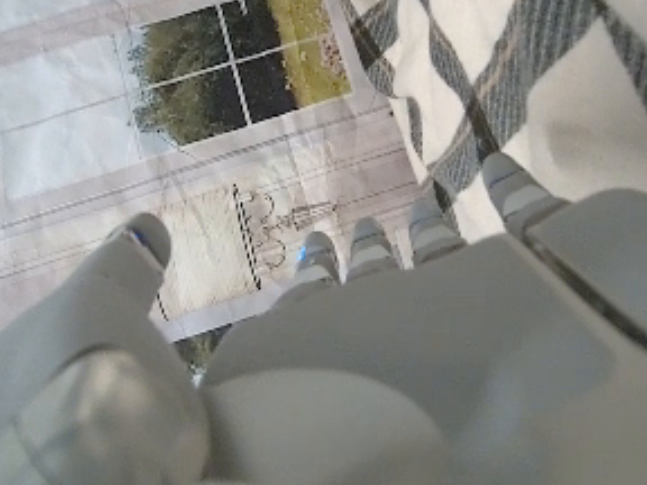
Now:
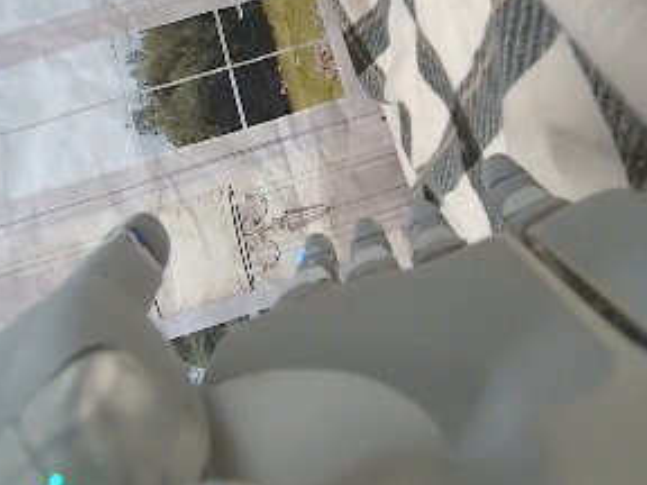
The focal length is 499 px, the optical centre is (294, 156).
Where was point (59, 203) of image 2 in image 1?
[61, 203]
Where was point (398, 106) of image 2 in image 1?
[407, 101]
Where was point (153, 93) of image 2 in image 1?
[155, 90]
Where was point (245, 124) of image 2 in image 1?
[250, 121]
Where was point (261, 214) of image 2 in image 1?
[267, 212]
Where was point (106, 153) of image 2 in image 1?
[108, 152]
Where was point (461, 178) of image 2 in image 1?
[476, 175]
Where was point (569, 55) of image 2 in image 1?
[607, 43]
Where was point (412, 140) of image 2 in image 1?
[422, 136]
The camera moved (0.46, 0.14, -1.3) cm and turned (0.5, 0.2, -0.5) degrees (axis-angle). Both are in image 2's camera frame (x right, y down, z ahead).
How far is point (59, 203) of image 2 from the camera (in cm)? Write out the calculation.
Same point in image 1: (61, 203)
Lens distortion: small
Corrected for the turn = (61, 203) rotated by (-0.5, -0.2, 0.5) degrees = (58, 205)
Parallax in y = 205 - 203 = 2 px, too small to triangulate
Estimated depth ≈ 57.9 cm
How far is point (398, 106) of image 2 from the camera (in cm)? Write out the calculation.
Same point in image 1: (407, 101)
Lens distortion: small
Corrected for the turn = (407, 101) rotated by (-0.5, -0.2, 0.5) degrees = (406, 106)
Parallax in x = 406 - 398 = 8 px, too small to triangulate
Estimated depth ≈ 47.7 cm
